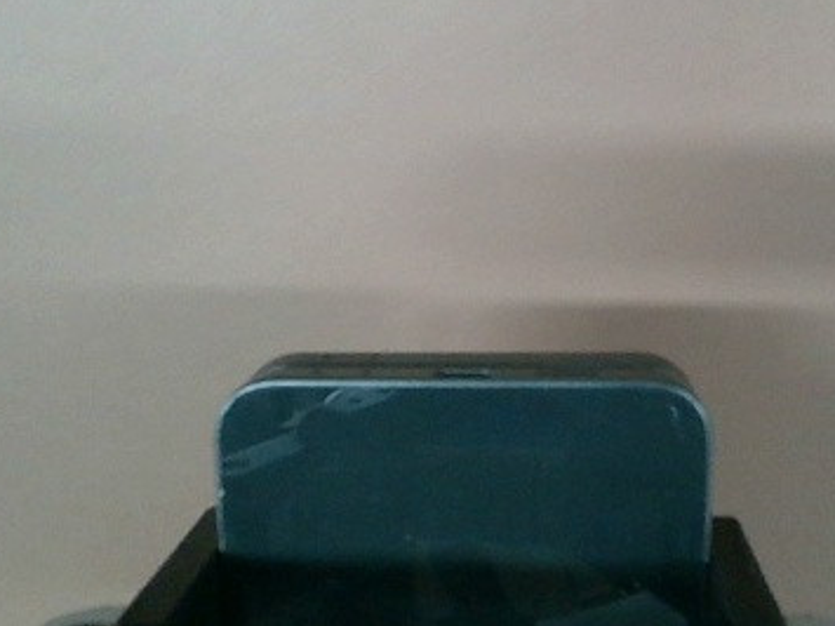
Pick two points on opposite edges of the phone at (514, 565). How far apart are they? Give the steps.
Real span ~ 7.2 cm
Edges: (229, 565), (704, 565)
Span in the image = 704 - 229 = 475 px
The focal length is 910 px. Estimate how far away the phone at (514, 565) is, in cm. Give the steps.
Depth = focal length * real span / span in the image = 910 * 7.2 / 475 = 13.8 cm
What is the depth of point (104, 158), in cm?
23.3
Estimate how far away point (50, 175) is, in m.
0.23
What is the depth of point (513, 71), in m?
0.22
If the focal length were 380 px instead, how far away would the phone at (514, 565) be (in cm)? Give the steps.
Depth = focal length * real span / span in the image = 380 * 7.2 / 475 = 5.8 cm
